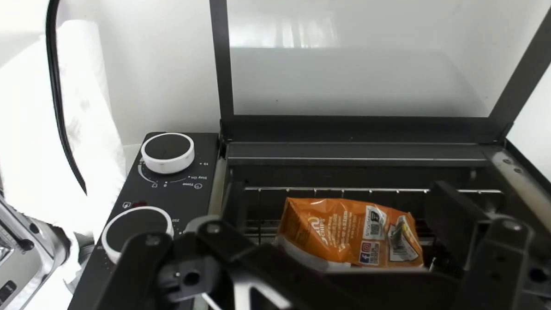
[request] How far away from the viewer does the packet located at (344, 229) sit?
A. 16.1 inches
B. 11.3 inches
[reply] B.
[request] Which of the point at (144, 6) or the point at (166, 235) is the shorter distance from the camera?
A. the point at (144, 6)
B. the point at (166, 235)
[reply] B.
[request] Please tell me the depth of the point at (314, 179) as seen from the camera.
A. 6.6 inches
B. 13.1 inches
[reply] B.
